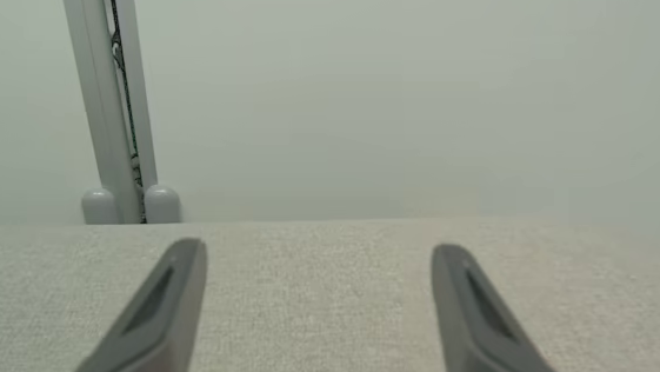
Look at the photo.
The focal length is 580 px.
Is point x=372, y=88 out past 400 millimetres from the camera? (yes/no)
Yes
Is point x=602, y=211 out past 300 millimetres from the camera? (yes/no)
Yes
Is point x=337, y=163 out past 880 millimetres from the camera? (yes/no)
No
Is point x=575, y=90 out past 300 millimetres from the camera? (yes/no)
Yes
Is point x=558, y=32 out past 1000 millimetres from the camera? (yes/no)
No
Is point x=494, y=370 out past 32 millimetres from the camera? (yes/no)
Yes
